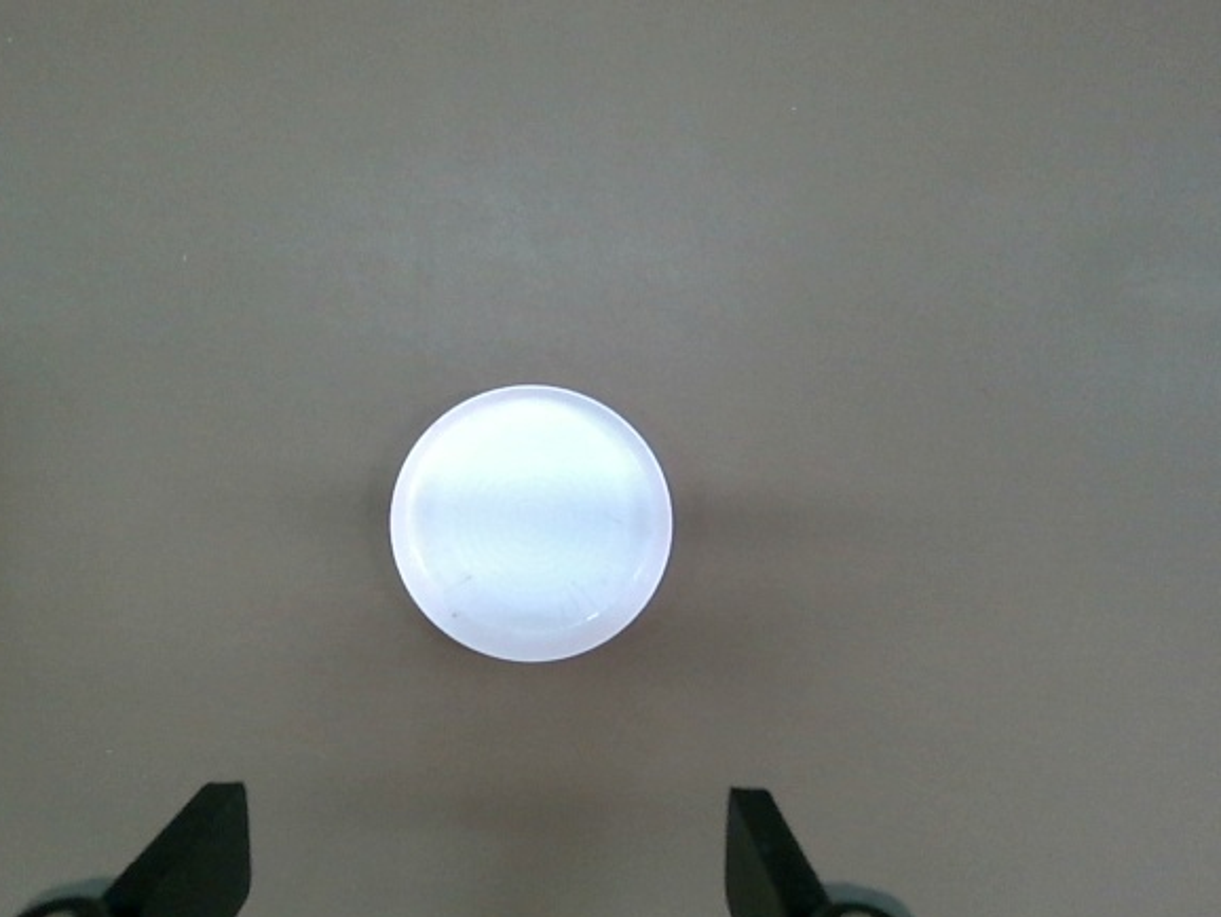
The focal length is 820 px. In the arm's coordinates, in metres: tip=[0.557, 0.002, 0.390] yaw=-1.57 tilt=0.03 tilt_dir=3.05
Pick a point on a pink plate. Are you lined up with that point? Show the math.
Pink plate: pixel (531, 522)
Spot straight below the gripper: (530, 513)
Gap right in the image ≈ 0.000 m
Gap up in the image ≈ -0.007 m
Image right, in the arm's axes = (cos(yaw), sin(yaw)) = (cos(-1.57), sin(-1.57)) = (0.001, -1.000)
Image up, in the arm's axes = (-sin(yaw), cos(yaw)) = (1.000, 0.001)
Move = gap right · image right + gap up · image up = 0.000 · (0.001, -1.000) + (-0.007) · (1.000, 0.001) = (-0.007, 0.000) m
Goal = tip + move = (0.557, 0.002) + (-0.007, 0.000) = (0.550, 0.002) m
Length of the move = √((-0.007)² + 0.000²) = 0.007 m
Lined up (within 0.02 m)? 0.007 < 0.02, so yes
